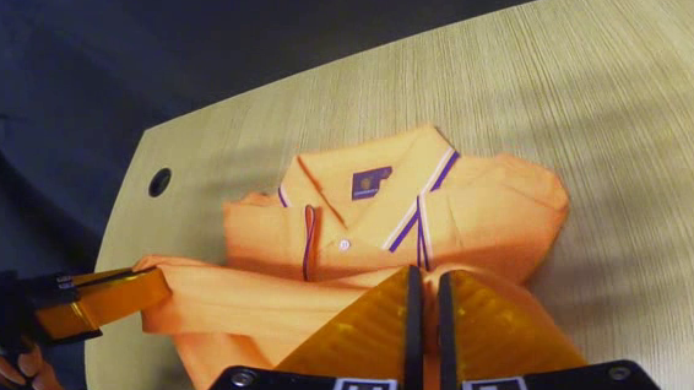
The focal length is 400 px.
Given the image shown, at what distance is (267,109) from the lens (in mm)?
474

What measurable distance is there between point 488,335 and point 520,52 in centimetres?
31.3

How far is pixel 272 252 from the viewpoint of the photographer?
0.340m

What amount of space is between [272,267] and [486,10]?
1.182 feet

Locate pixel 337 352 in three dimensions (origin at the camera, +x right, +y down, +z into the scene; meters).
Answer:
(-0.004, 0.050, 0.103)

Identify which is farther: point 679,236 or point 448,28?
point 448,28

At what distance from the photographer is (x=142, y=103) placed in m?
0.587

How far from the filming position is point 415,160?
1.006ft

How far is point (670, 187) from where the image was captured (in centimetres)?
19.6

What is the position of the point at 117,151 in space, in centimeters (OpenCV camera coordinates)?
(-44.5, -6.5, 66.2)

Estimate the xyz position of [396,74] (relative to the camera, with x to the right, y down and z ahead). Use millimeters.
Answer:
(50, -142, 388)

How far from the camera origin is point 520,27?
32.9 centimetres

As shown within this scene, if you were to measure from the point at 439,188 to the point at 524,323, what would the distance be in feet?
0.619

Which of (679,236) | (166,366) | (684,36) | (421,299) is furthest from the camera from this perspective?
(166,366)

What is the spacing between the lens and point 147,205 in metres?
0.513

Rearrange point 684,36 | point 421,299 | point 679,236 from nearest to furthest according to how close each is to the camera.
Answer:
point 421,299 < point 679,236 < point 684,36

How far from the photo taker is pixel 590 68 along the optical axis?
268mm

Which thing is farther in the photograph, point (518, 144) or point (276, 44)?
point (276, 44)

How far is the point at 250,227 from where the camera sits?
0.363m

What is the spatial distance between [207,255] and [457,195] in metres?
0.267

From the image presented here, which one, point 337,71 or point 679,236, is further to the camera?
point 337,71

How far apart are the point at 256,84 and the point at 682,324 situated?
546 millimetres

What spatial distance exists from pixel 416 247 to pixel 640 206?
158mm
